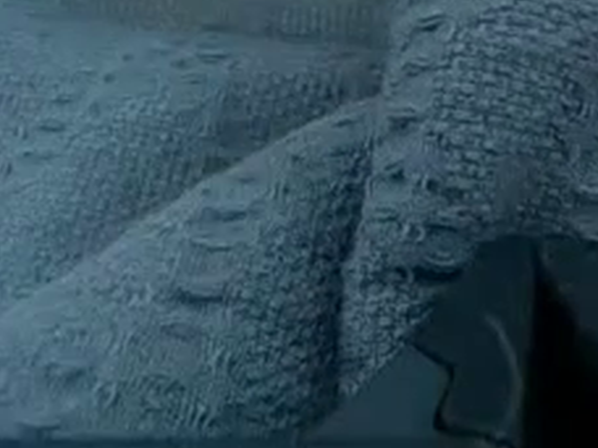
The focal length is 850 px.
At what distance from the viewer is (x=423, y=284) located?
3.88 inches

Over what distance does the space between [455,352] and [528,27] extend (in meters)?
0.04

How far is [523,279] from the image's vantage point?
0.09 m

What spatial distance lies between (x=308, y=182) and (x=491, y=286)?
49mm

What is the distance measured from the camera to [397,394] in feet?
0.22

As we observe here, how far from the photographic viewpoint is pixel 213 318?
0.12m

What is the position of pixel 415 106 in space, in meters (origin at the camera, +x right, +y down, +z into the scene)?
(0.014, -0.014, 0.101)

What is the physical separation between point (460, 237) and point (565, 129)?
0.02m

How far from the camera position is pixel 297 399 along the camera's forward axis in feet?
0.37

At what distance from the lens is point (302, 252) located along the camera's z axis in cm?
12.4

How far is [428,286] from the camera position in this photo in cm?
9.8

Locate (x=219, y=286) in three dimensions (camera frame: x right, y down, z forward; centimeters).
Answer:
(-1.0, 0.8, 12.4)

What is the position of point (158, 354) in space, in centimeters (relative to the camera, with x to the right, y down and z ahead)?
(-1.8, 1.7, 12.0)

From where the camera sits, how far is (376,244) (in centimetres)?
10.2

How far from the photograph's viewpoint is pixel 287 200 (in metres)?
0.13
